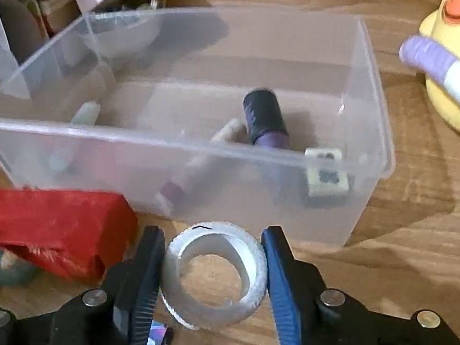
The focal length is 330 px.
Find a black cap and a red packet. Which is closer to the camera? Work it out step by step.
Black cap: at (261, 104), depth ≈ 22.4 cm
Red packet: at (73, 233), depth ≈ 15.8 cm
Depths: 15.8 < 22.4
Closer to the camera: red packet
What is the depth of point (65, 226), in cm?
16.2
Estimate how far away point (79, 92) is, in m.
0.288
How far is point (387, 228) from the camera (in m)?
0.177
